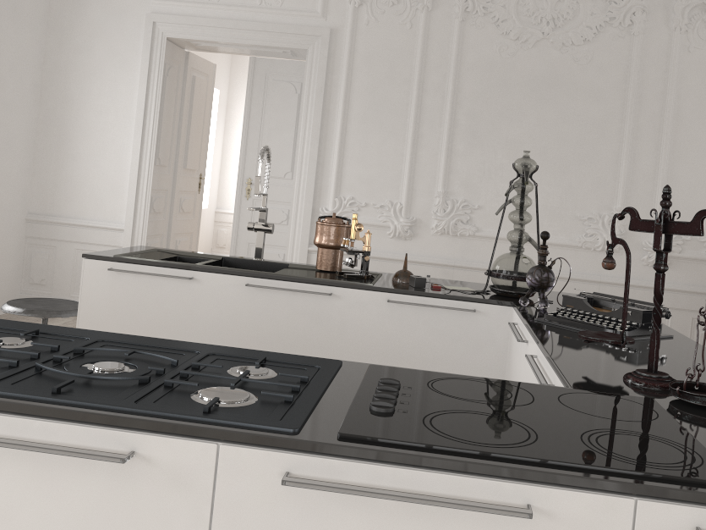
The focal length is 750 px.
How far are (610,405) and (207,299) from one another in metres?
2.11

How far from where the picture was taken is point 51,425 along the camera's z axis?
1.22 metres

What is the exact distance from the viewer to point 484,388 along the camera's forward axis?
1590 mm

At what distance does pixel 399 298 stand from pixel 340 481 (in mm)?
2040

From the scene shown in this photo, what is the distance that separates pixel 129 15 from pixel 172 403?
5.67 meters

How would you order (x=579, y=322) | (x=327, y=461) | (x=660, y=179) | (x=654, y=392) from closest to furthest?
(x=327, y=461)
(x=654, y=392)
(x=579, y=322)
(x=660, y=179)

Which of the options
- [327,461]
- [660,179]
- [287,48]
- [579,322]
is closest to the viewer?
[327,461]

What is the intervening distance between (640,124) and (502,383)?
4.78 metres

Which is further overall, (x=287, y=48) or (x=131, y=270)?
(x=287, y=48)

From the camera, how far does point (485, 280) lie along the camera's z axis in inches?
237

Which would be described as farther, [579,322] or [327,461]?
[579,322]

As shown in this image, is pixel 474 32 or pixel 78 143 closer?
pixel 474 32

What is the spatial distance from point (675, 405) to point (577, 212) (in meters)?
4.49

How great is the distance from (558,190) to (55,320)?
4199 mm

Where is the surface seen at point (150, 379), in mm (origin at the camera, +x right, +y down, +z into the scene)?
(-375, 211, 1431)

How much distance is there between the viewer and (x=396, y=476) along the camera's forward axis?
116 centimetres

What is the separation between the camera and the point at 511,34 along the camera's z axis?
5.83m

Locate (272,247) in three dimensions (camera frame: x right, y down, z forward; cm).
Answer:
(-73, -16, 682)

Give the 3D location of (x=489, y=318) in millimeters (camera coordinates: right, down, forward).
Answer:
(576, 224, 3151)

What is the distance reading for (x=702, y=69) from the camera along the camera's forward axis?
570 cm

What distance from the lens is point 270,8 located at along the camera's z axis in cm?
606

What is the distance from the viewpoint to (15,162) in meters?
6.17

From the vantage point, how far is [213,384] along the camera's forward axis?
144 centimetres
